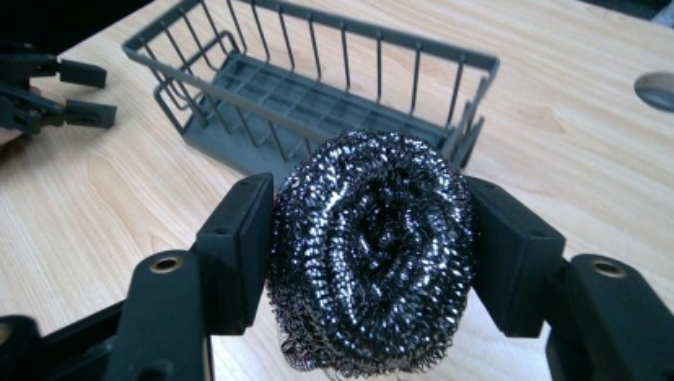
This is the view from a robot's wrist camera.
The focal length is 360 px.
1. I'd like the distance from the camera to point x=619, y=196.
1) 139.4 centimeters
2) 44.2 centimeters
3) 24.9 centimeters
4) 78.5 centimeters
3
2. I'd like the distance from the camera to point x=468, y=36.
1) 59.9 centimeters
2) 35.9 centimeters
2
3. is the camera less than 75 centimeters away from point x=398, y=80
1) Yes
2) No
1
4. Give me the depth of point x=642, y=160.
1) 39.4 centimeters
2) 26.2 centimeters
2
